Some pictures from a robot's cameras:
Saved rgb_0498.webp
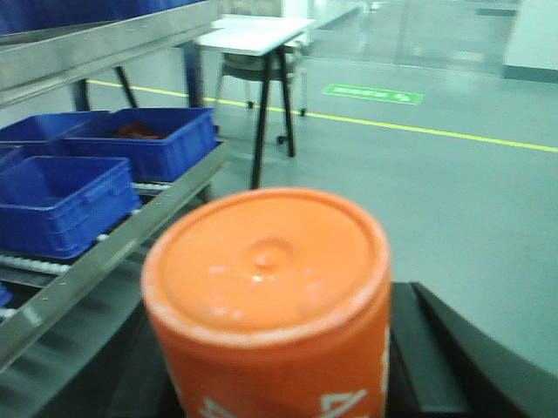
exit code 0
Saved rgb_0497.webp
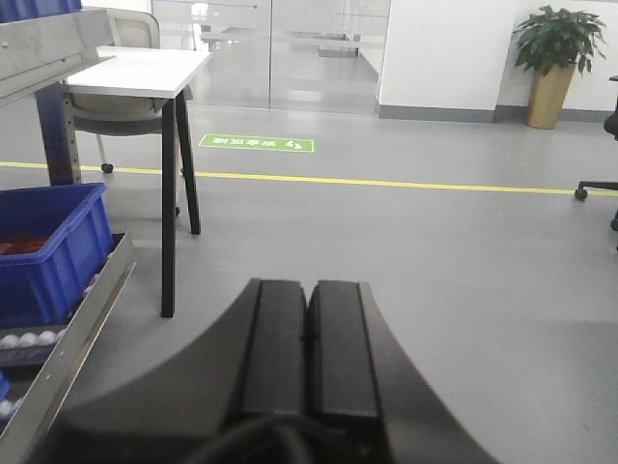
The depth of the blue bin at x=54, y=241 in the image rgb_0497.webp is 0.96m.
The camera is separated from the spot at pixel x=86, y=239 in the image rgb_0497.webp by 1.13m.
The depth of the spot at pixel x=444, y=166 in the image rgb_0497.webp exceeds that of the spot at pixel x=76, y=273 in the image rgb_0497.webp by 2.00m.
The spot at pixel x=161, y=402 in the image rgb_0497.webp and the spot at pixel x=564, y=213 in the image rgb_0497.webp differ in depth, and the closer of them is the spot at pixel x=161, y=402 in the image rgb_0497.webp.
